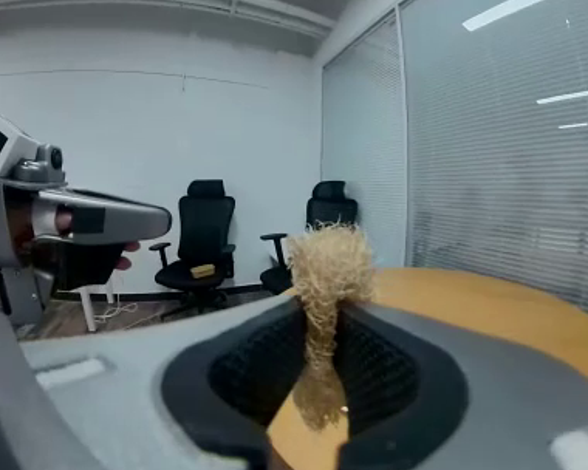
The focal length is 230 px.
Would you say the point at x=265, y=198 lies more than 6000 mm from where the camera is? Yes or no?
no
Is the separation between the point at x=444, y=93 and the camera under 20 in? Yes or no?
no
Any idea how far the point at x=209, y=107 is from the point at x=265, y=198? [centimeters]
about 105.0 cm
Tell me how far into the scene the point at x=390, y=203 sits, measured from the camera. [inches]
about 56.7 in
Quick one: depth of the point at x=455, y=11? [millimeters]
about 695 mm
